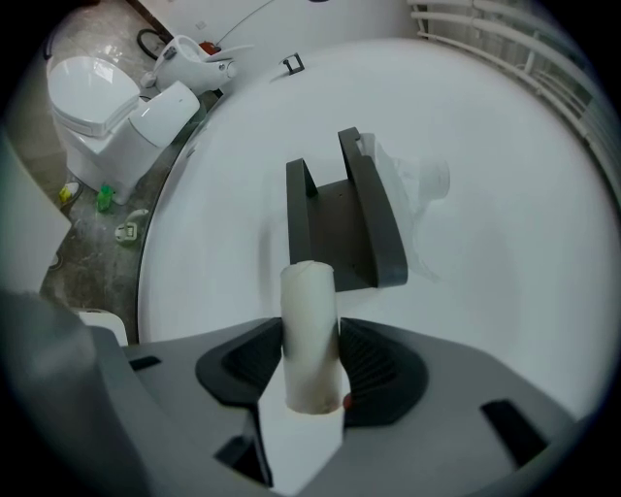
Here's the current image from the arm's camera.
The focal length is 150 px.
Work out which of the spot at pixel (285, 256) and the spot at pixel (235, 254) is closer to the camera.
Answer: the spot at pixel (285, 256)
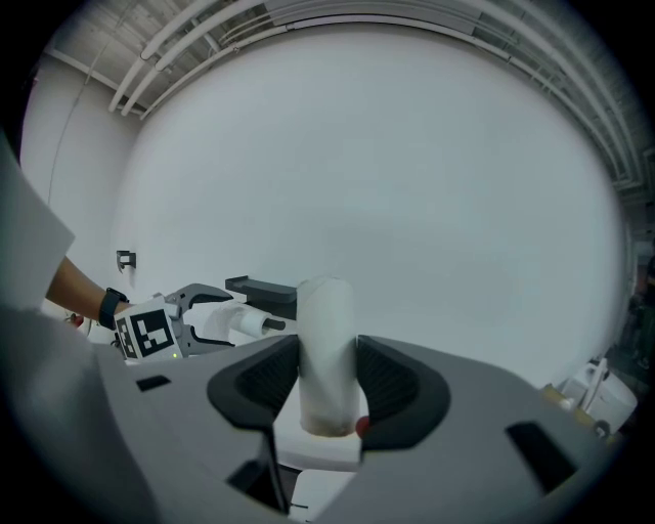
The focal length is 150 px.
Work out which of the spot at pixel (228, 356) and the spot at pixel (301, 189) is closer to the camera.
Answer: the spot at pixel (228, 356)
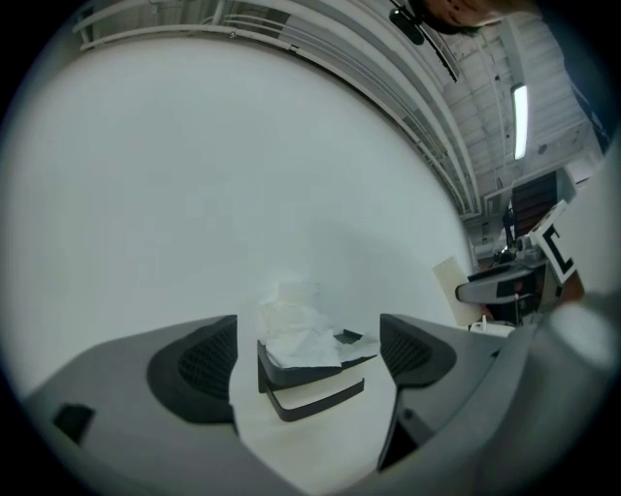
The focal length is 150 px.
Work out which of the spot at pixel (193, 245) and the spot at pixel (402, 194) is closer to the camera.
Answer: the spot at pixel (193, 245)
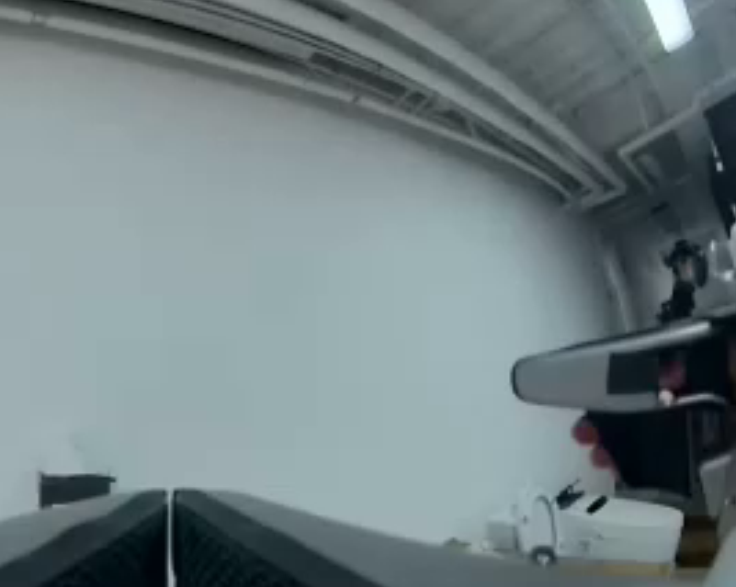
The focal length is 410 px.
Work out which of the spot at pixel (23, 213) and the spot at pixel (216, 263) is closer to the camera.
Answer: the spot at pixel (23, 213)
